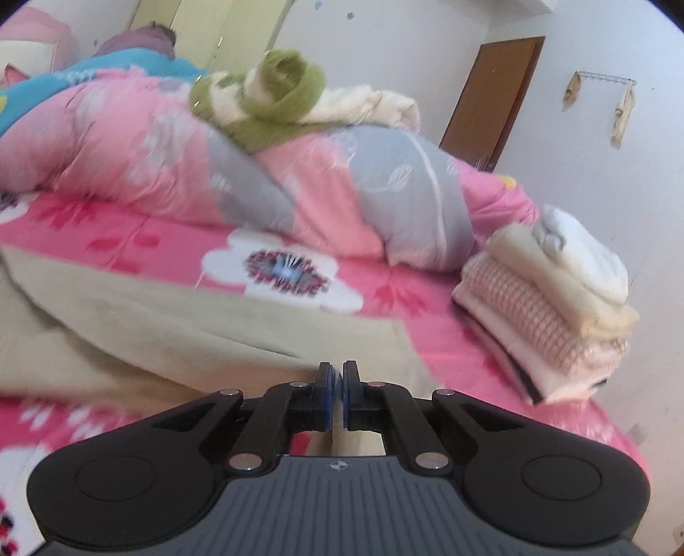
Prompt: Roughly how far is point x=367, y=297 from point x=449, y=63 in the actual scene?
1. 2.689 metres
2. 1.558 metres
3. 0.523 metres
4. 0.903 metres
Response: 1

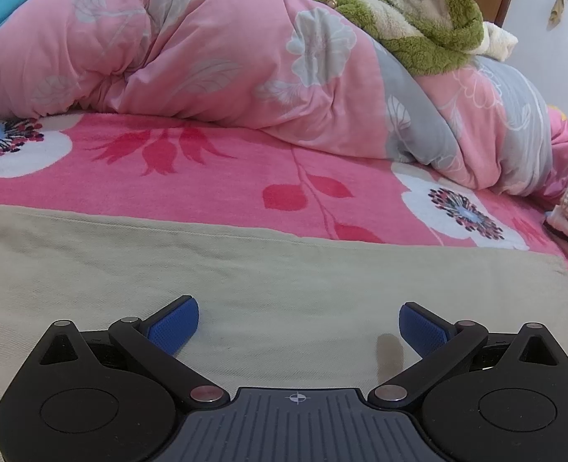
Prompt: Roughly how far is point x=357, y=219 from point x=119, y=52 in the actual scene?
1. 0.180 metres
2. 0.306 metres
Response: 2

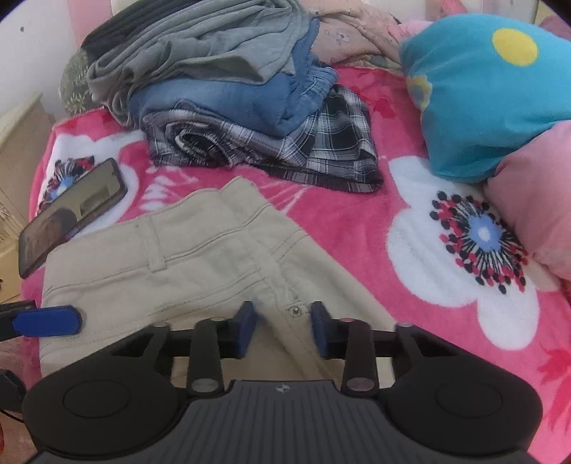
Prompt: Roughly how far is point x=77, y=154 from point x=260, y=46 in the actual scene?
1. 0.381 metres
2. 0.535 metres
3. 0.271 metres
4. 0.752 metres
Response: 3

